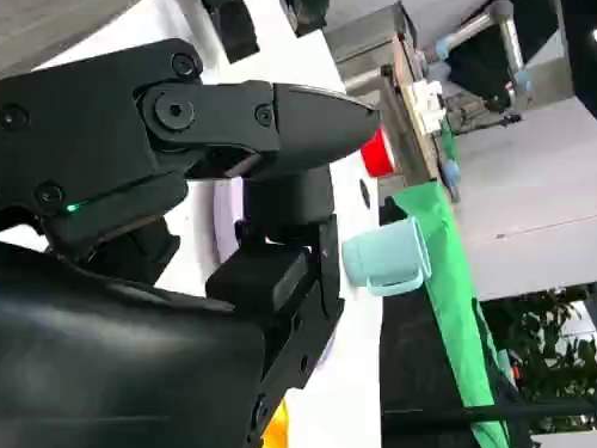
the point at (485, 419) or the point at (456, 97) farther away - the point at (456, 97)
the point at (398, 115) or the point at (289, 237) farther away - the point at (398, 115)
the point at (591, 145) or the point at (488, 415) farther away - the point at (591, 145)
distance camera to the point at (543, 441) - 217 cm
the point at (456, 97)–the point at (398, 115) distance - 79 cm
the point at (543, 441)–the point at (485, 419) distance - 179 cm
